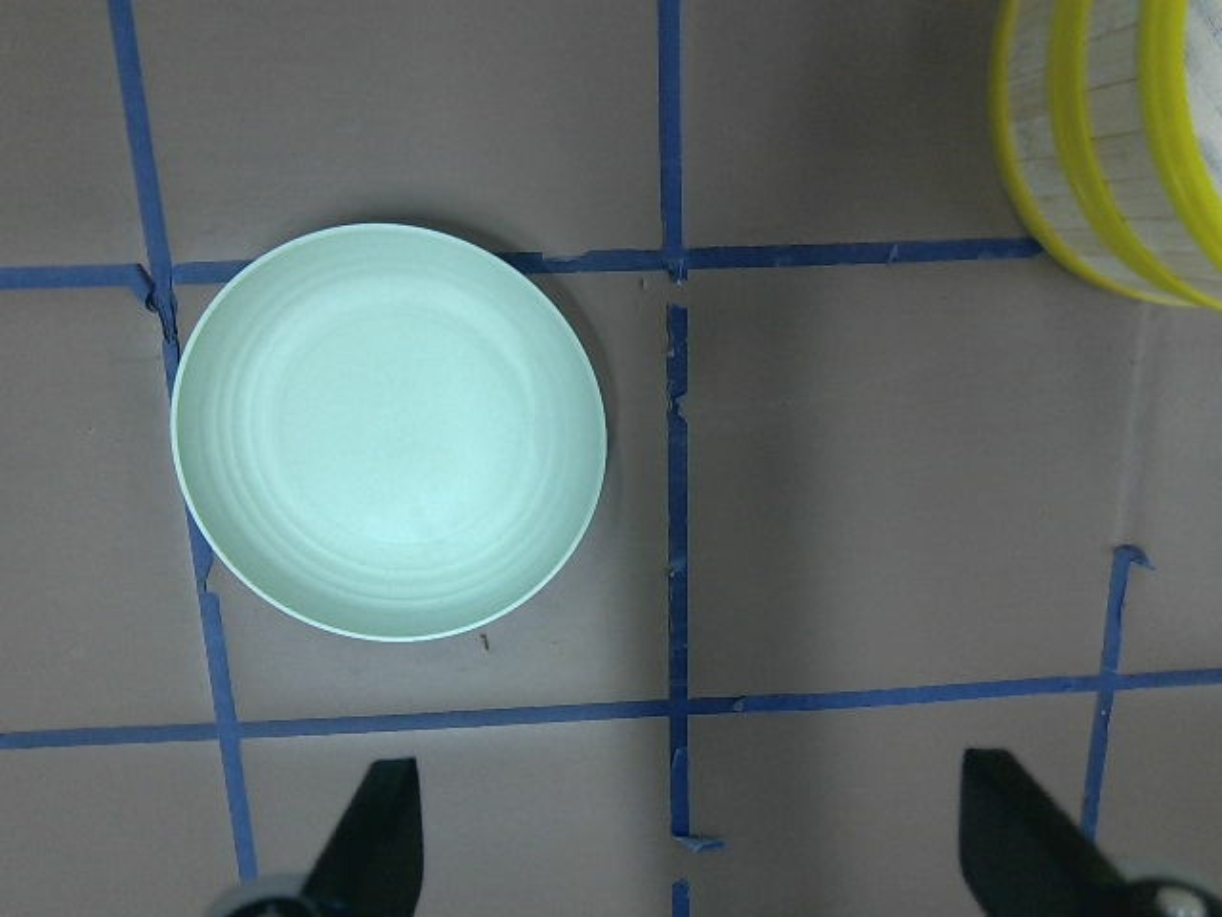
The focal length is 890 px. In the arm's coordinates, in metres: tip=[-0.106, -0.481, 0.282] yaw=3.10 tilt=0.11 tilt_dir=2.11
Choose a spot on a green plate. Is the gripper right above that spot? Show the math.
Green plate: at (390, 432)
Going straight down, the gripper lands at: (609, 458)
Error right in the picture: about -0.107 m
Error up in the picture: about 0.017 m
Picture right, in the arm's axes = (cos(yaw), sin(yaw)) = (cos(3.10), sin(3.10)) = (-0.999, 0.042)
Picture up, in the arm's axes = (-sin(yaw), cos(yaw)) = (-0.042, -0.999)
Move = error right * picture right + error up * picture up = -0.107 * (-0.999, 0.042) + 0.017 * (-0.042, -0.999) = (0.106, -0.021) m
Goal = tip + move = (-0.106, -0.481) + (0.106, -0.021) = (0.000, -0.502) m
Distance to move = sqrt(0.106^2 + (-0.021)^2) = 0.108 m
Lined up (within 0.02 m)? 0.108 >= 0.02, so no
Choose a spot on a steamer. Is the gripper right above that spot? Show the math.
Steamer: at (1110, 153)
Going straight down, the gripper lands at: (609, 458)
Error right in the picture: about 0.190 m
Error up in the picture: about 0.132 m
Picture right, in the arm's axes = (cos(yaw), sin(yaw)) = (cos(3.10), sin(3.10)) = (-0.999, 0.042)
Picture up, in the arm's axes = (-sin(yaw), cos(yaw)) = (-0.042, -0.999)
Move = error right * picture right + error up * picture up = 0.190 * (-0.999, 0.042) + 0.132 * (-0.042, -0.999) = (-0.195, -0.124) m
Goal = tip + move = (-0.106, -0.481) + (-0.195, -0.124) = (-0.301, -0.605) m
Distance to move = sqrt((-0.195)^2 + (-0.124)^2) = 0.231 m
Lined up (within 0.02 m)? 0.231 >= 0.02, so no
